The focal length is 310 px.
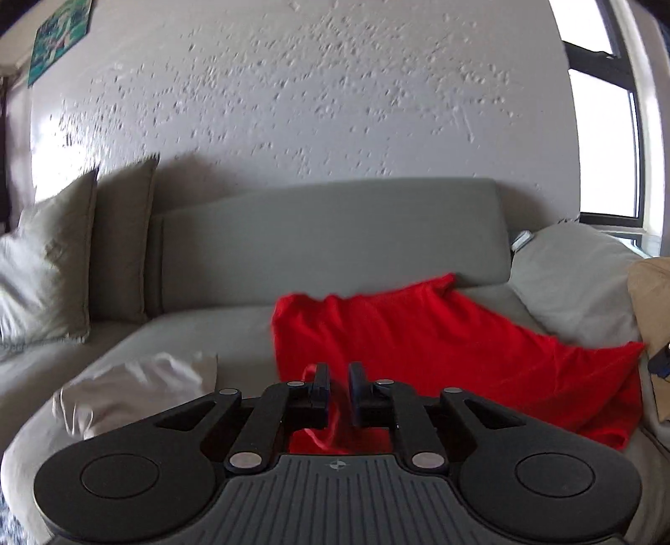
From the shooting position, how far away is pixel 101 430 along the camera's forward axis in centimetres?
21.9

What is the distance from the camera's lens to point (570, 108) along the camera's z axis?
0.615 m

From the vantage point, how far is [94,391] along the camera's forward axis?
0.261 meters

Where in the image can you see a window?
[603,138]

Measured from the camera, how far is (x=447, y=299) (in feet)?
1.731

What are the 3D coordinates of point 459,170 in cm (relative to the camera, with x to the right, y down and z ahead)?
(31.6, -32.7, 73.6)

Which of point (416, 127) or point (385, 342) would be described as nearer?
point (385, 342)

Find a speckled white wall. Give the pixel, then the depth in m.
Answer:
(314, 84), 0.684 m

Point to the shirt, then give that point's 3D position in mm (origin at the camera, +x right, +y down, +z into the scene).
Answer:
(440, 336), at (147, 61, 439)

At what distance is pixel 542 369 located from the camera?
294mm

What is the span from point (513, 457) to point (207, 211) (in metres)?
0.813

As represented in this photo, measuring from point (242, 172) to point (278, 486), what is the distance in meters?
0.864

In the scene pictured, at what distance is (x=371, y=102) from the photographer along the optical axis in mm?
692

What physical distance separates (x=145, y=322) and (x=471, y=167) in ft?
3.100

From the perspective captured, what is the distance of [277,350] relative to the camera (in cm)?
45.4

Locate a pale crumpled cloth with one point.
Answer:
(134, 386)

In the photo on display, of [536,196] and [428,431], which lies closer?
[428,431]

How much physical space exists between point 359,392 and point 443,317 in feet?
1.342

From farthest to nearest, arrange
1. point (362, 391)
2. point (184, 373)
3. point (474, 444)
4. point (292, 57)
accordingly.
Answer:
1. point (292, 57)
2. point (184, 373)
3. point (362, 391)
4. point (474, 444)

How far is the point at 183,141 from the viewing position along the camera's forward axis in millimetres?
758

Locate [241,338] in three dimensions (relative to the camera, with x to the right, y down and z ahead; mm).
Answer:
(-166, 73, 505)
